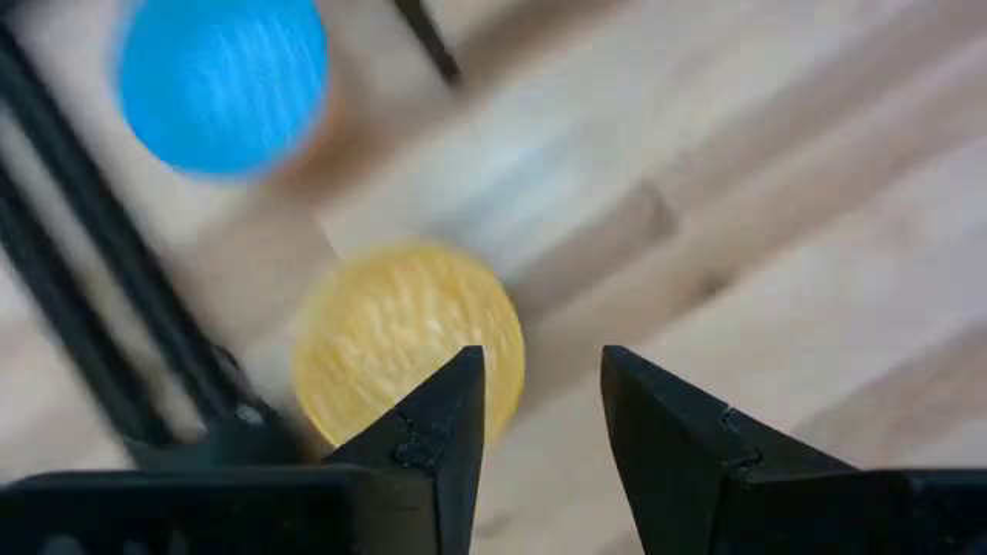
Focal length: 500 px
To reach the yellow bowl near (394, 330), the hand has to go left.
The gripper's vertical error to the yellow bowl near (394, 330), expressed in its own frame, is 3 inches down.
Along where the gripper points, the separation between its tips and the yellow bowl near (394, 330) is 7 inches.
